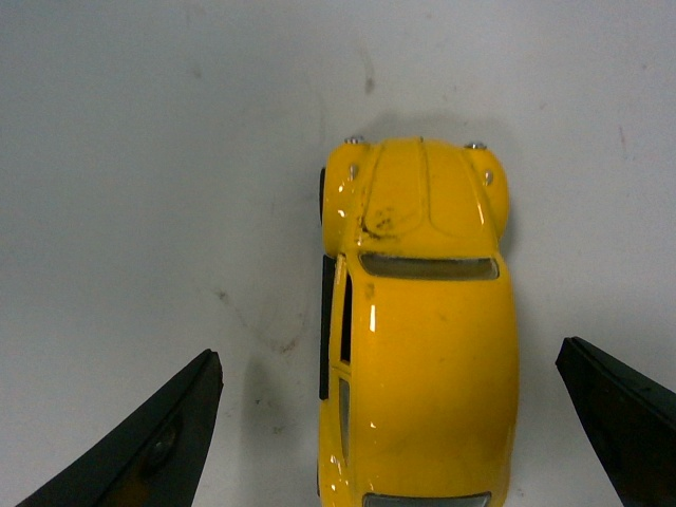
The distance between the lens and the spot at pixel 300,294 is 12.3 centimeters.
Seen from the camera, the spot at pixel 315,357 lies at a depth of 12.1 centimeters.
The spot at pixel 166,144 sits 12.5 centimeters from the camera.
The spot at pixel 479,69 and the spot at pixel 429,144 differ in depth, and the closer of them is the spot at pixel 429,144.
